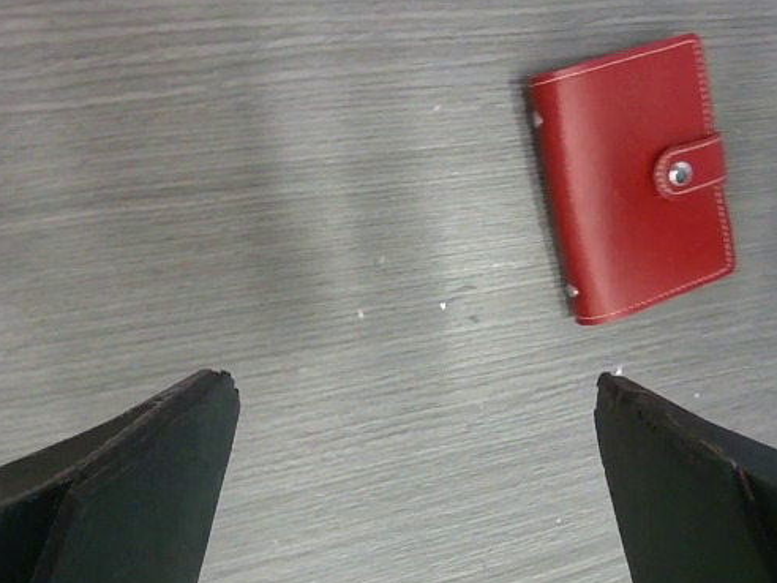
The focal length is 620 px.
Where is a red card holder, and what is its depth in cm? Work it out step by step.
Location: (632, 147)
Edge pixels: (612, 55), (663, 301)
Size in pixels = √((663 − 612)² + (301 − 55)²) = 251 px
True size ≈ 10.3 cm
Depth = focal length × true size ÷ size in pixels = 620 × 10.3 ÷ 251 = 25.4 cm
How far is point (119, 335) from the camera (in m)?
0.22
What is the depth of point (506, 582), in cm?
29.6
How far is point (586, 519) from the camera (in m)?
0.30
